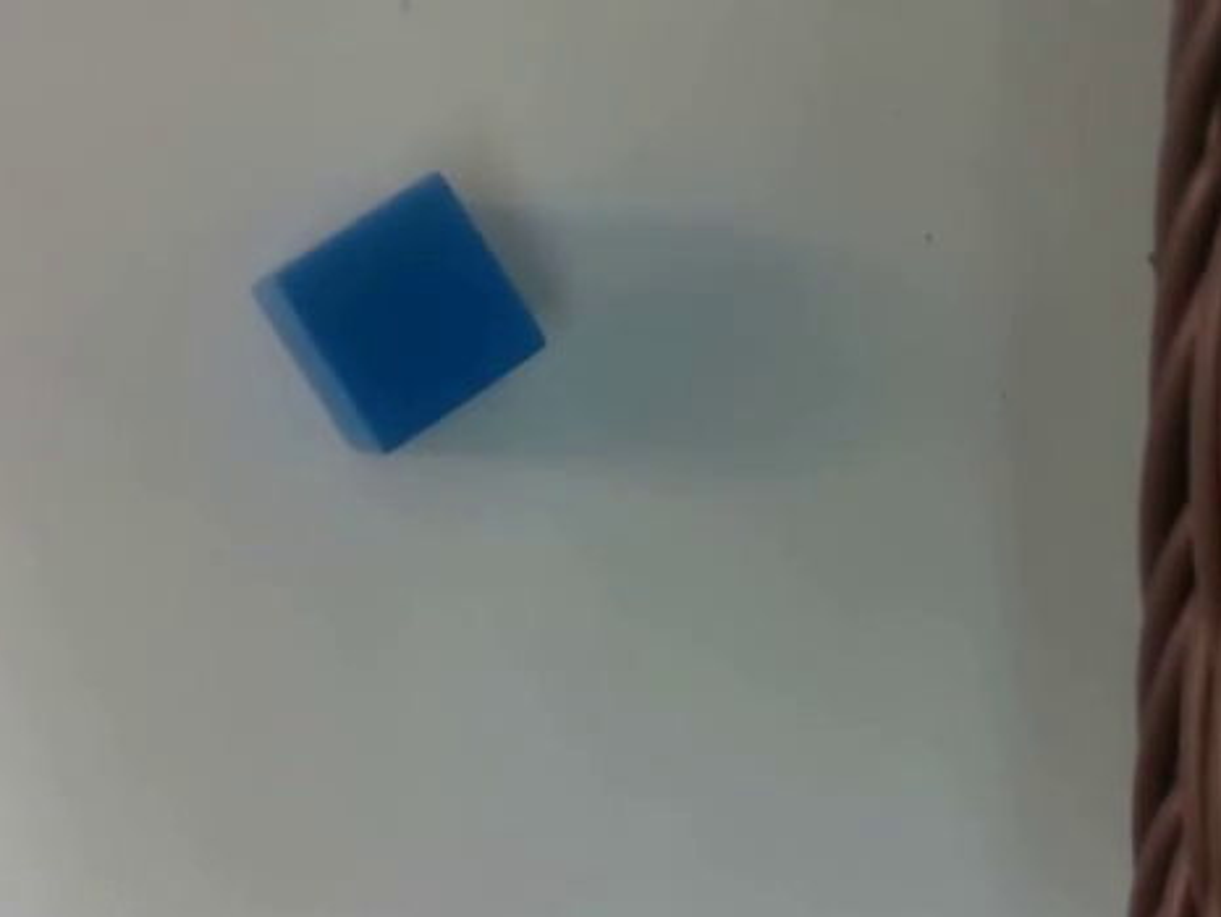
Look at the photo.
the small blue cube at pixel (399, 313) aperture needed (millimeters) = 35
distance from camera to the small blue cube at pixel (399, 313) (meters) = 0.241
